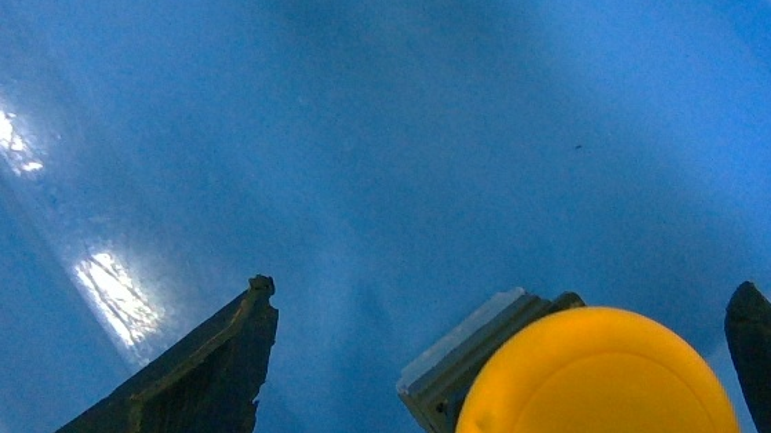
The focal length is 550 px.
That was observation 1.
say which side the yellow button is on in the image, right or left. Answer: right
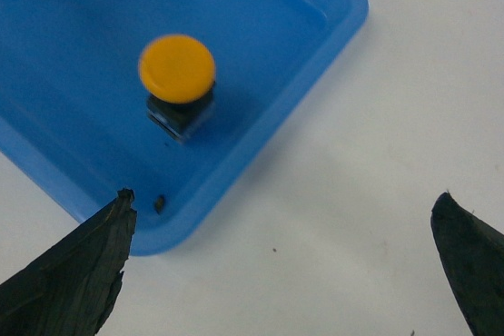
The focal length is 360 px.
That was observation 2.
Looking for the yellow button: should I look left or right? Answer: left
